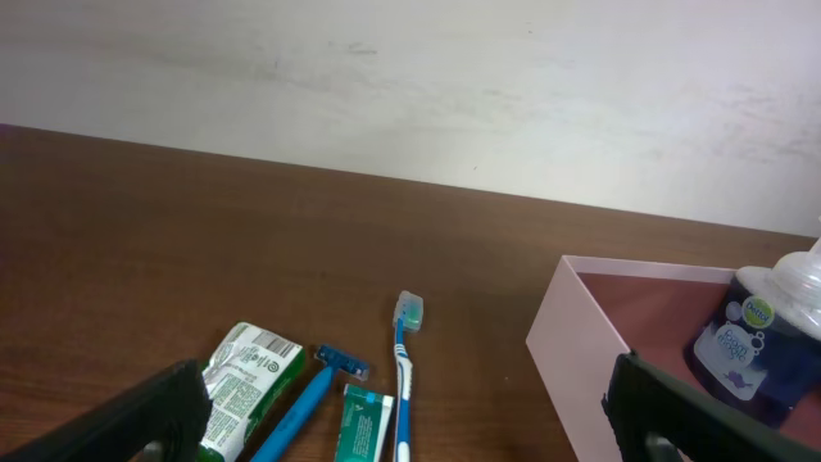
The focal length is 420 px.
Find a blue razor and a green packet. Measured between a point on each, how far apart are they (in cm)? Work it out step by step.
Blue razor: at (340, 361), depth ≈ 30.0 cm
Green packet: at (366, 415), depth ≈ 26.5 cm
Difference across the image ≈ 3.2 cm
Depth difference = 30.0 - 26.5 = 3.5 cm
Total distance = √(difference across the image² + depth difference²) = √(3.2² + 3.5²) = 4.7 cm
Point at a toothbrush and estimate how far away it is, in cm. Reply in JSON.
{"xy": [408, 306], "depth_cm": 36.0}
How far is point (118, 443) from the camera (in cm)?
6.7
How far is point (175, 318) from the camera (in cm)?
32.0
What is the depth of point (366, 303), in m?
0.374
